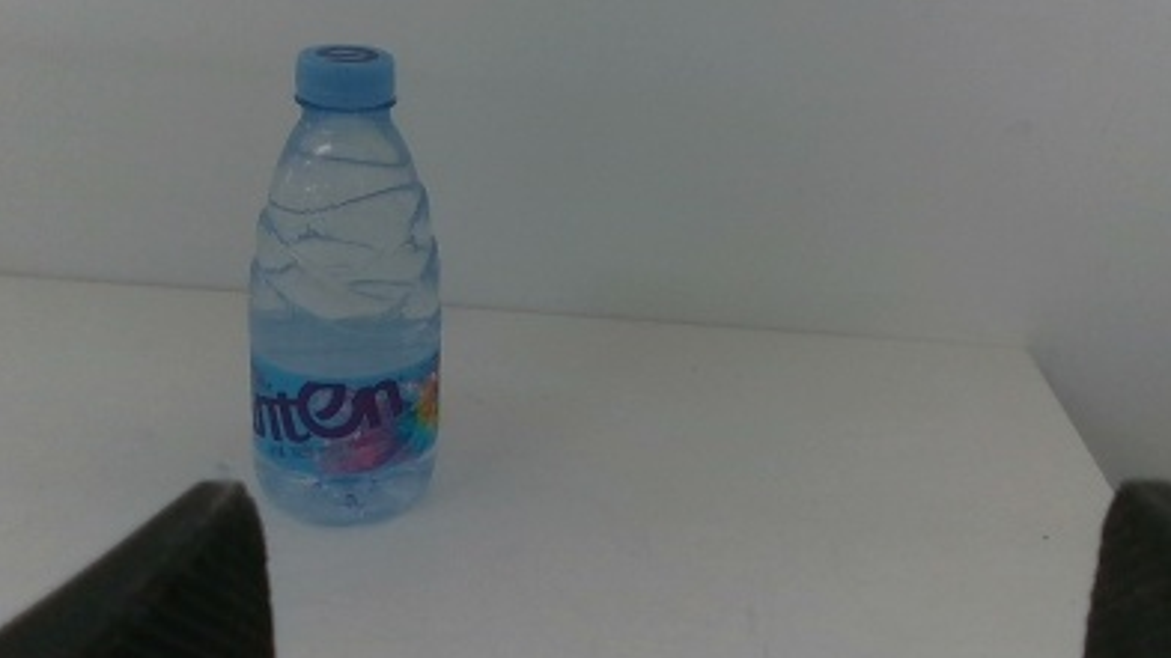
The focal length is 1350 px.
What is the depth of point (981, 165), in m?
0.63
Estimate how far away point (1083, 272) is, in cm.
65.0
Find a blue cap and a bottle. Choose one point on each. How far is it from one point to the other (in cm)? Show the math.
Blue cap: at (344, 72), depth ≈ 43.1 cm
Bottle: at (344, 287), depth ≈ 44.3 cm
Offset in the image plane ≈ 6.9 cm
Depth offset = 44.3 − 43.1 = 1.2 cm
Distance = √(offset in the image plane² + depth offset²) = √(6.9² + 1.2²) = 7.0 cm
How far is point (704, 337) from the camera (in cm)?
64.4
